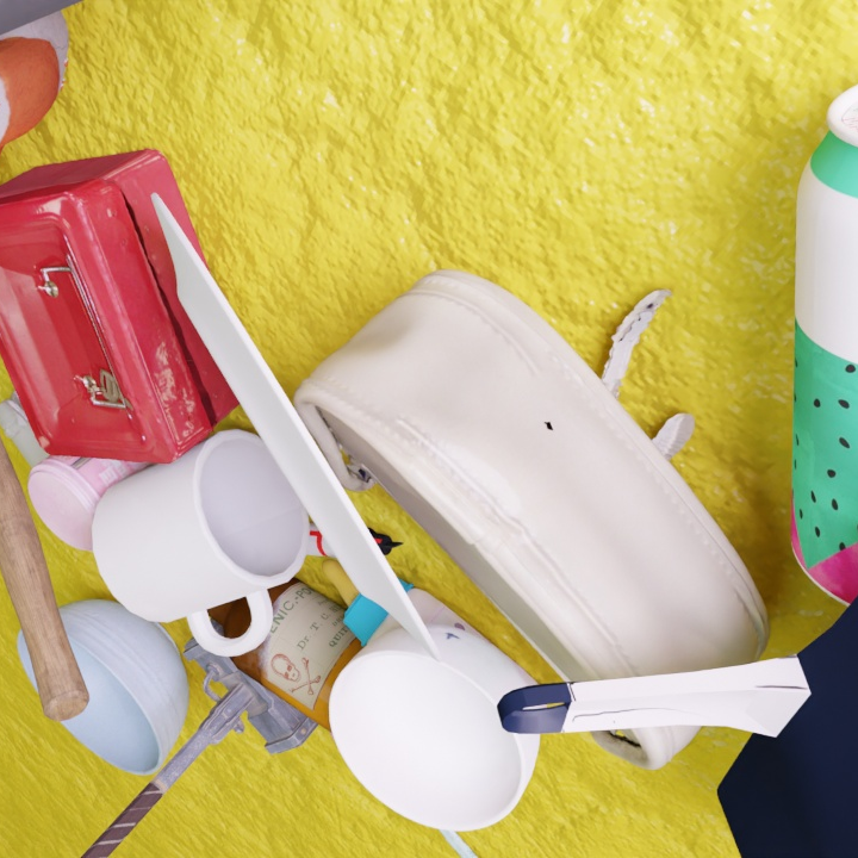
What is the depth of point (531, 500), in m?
0.425
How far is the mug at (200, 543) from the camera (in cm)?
63.3
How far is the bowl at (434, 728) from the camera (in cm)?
55.9
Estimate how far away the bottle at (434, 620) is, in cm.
61.6
